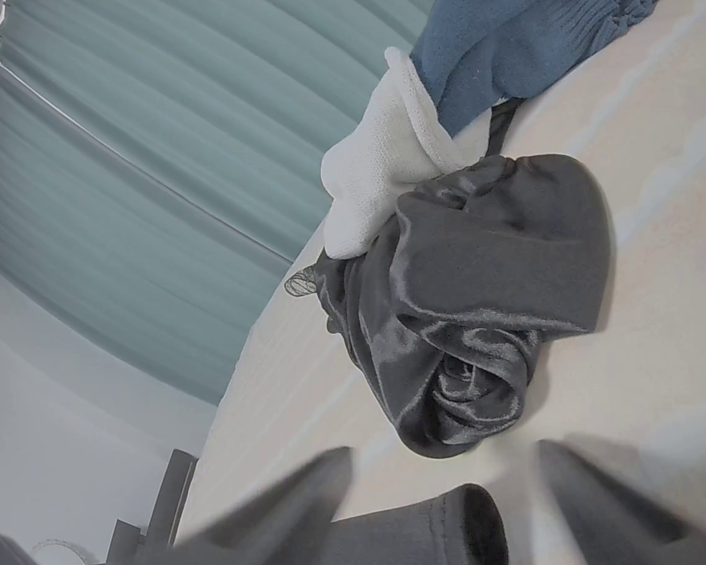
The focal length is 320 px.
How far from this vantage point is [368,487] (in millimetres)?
161

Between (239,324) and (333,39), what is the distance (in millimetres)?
1655

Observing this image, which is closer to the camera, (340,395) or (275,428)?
(340,395)

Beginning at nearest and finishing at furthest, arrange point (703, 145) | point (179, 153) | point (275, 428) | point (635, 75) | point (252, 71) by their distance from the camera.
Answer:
point (703, 145)
point (635, 75)
point (275, 428)
point (252, 71)
point (179, 153)

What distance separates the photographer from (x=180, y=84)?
4.268ft

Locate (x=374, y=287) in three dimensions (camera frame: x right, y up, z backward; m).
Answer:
(0.011, -0.003, -0.175)

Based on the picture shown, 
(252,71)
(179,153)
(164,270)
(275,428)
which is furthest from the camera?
(164,270)

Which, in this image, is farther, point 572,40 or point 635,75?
point 572,40

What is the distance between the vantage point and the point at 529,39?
0.18 meters

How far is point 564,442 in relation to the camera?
0.08 metres

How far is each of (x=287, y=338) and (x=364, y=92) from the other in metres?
1.14

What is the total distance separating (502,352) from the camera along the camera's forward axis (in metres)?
0.10

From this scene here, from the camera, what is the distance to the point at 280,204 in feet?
5.26

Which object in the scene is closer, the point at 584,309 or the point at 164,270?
the point at 584,309

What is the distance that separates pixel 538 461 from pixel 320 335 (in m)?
0.34

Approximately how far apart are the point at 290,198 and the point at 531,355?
5.205ft

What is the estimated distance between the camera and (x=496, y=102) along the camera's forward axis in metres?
0.22

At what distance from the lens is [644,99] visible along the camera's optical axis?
0.349ft

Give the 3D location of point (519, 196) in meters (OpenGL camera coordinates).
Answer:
(0.084, 0.045, -0.147)

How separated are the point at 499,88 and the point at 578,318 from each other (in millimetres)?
209

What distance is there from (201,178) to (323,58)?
818 mm

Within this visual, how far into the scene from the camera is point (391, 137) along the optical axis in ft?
0.66

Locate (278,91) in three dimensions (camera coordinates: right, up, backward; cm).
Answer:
(-35.7, 81.9, -130.6)
